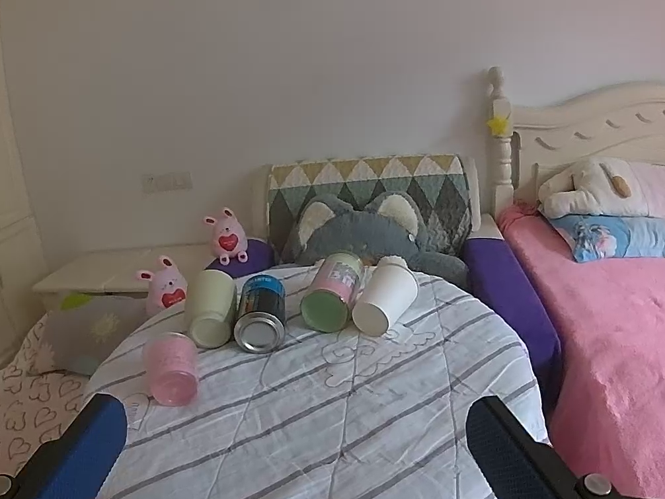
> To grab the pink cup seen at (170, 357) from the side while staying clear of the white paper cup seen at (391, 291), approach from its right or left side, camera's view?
left
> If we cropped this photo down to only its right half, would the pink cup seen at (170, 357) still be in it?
no
